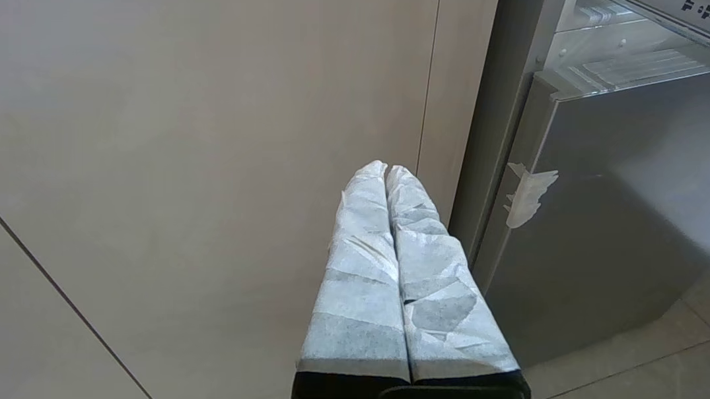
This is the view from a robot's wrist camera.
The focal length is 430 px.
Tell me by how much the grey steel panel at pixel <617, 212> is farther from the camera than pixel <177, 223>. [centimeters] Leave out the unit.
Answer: 13.9
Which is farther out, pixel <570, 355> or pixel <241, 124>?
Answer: pixel <570, 355>
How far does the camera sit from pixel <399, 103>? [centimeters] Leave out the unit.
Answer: 46.7
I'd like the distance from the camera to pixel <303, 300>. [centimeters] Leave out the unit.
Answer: 66.3
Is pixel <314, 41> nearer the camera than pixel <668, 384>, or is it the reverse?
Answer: pixel <314, 41>
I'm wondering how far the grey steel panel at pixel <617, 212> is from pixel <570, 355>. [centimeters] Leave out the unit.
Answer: 59.2
